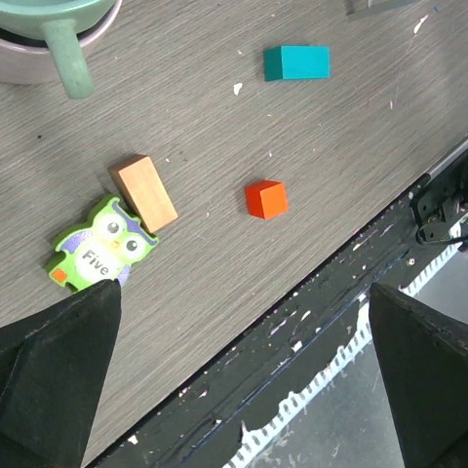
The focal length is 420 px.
If the arm must grab whichever item is horizontally nearer the left edge of the image, which does it take, the green owl block seen at (99, 248) or the teal block seen at (294, 62)? the green owl block
If the robot pushed the teal block seen at (294, 62) sideways toward the brown block seen at (134, 175), would it push to the left or right, as seen by the camera? left
To hold on to the green owl block seen at (99, 248) with a single half-width crop, which side should I cut away, right or left? right
After a quarter turn to the right, which edge would the brown block seen at (134, 175) be closer to, the bottom or top? top
